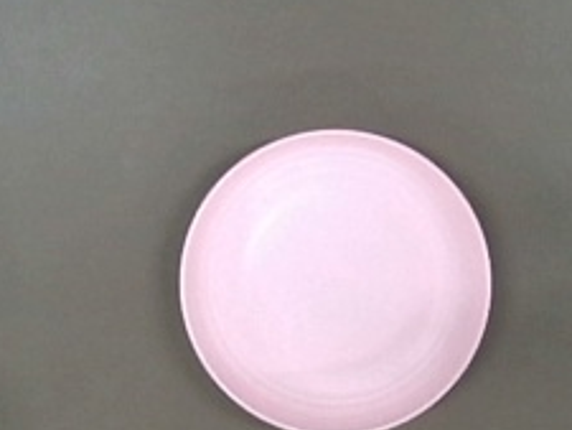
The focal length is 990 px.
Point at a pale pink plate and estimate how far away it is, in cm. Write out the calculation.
Location: (336, 273)
Edges: (181, 283), (489, 283)
Span in the image = 489 - 181 = 308 px
Real span ≈ 19.8 cm
Depth = focal length * real span / span in the image = 990 * 19.8 / 308 = 63.6 cm
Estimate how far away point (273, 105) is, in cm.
64.0
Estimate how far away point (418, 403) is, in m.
0.65
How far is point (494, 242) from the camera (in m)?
0.65
